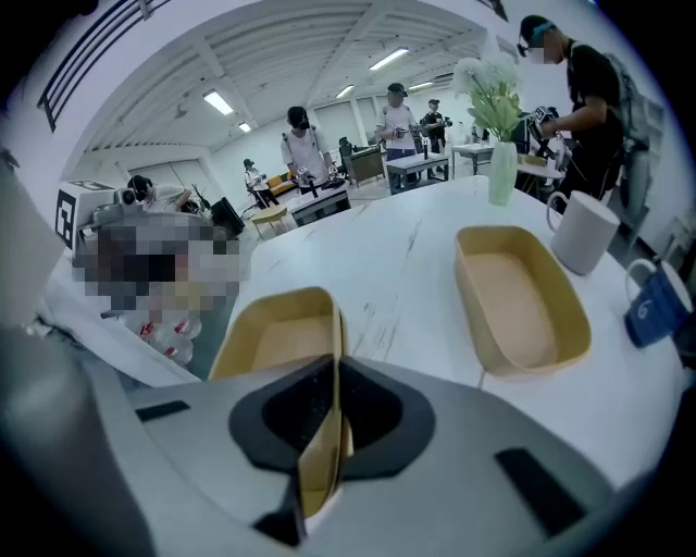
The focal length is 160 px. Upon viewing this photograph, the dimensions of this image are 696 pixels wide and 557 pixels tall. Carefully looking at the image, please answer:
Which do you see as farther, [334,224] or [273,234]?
[273,234]

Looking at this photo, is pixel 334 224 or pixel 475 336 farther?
pixel 334 224

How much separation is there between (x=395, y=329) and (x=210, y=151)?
6.048 metres

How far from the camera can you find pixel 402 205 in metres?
0.335

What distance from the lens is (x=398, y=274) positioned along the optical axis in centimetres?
20.9

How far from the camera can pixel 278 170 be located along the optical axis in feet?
13.759

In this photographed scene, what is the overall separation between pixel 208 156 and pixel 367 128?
15.825ft

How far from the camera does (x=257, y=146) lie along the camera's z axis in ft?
11.886

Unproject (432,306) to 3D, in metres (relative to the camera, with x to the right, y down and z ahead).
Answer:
(0.102, 0.031, 0.165)

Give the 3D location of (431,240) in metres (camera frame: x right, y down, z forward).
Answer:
(0.143, -0.058, 0.234)

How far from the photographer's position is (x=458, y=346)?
5.06 inches

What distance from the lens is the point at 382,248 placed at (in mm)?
255

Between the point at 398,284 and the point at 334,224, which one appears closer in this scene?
the point at 398,284

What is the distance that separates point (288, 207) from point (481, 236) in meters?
1.663

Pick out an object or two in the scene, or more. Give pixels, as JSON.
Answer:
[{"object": "white mug", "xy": [582, 231]}, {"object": "blue cup", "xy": [655, 305]}]

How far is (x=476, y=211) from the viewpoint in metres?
0.249

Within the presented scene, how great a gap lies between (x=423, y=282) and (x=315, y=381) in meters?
0.167

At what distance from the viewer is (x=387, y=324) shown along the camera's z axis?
6.61 inches
